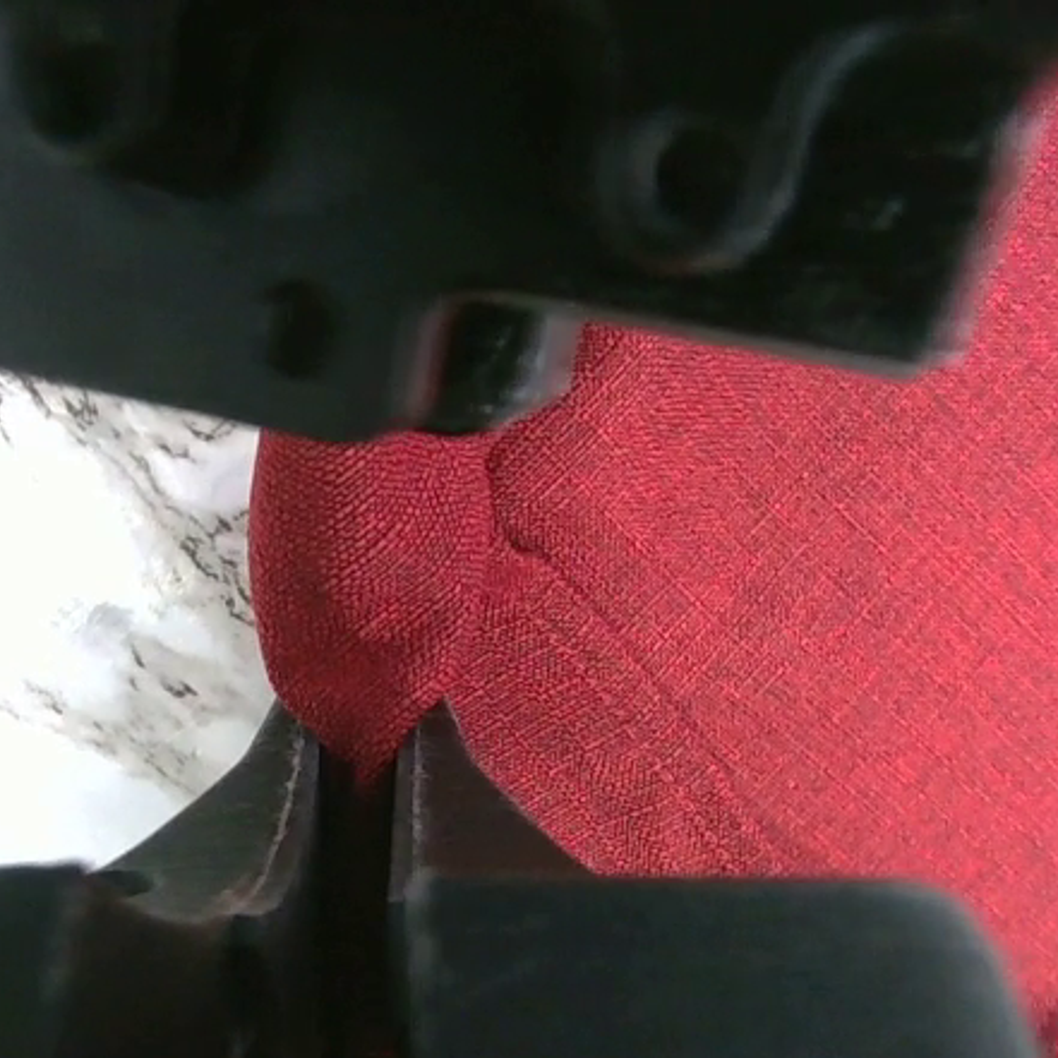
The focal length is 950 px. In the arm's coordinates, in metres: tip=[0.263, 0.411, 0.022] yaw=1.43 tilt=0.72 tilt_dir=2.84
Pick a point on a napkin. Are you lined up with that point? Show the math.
Napkin: at (788, 624)
Going straight down, the gripper lands at: (367, 694)
Gap right in the image ≈ 0.072 m
Gap up in the image ≈ 0.009 m
Image right, in the arm's axes = (cos(yaw), sin(yaw)) = (cos(1.43), sin(1.43)) = (0.140, 0.990)
Image up, in the arm's axes = (-sin(yaw), cos(yaw)) = (-0.990, 0.140)
Move = gap right × image right + gap up × image up = 0.072 × (0.140, 0.990) + 0.009 × (-0.990, 0.140) = (0.001, 0.073) m
New position = tip + move = (0.263, 0.411) + (0.001, 0.073) = (0.264, 0.484) m
Length of the move = √(0.001² + 0.073²) = 0.073 m
Lined up (within 0.02 m)? 0.073 ≥ 0.02, so no
